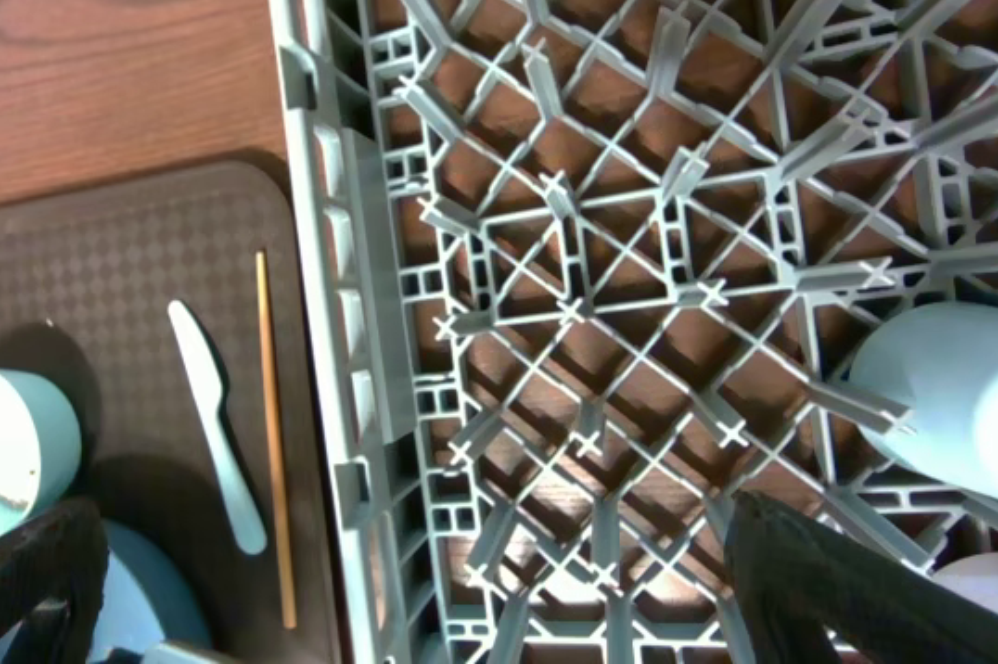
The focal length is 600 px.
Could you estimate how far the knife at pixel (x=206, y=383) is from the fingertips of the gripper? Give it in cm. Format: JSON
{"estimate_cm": 32.7}
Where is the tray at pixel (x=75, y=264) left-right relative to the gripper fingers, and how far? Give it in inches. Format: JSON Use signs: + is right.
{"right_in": -9.8}
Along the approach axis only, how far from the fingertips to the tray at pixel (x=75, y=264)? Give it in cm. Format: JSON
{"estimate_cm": 33.3}
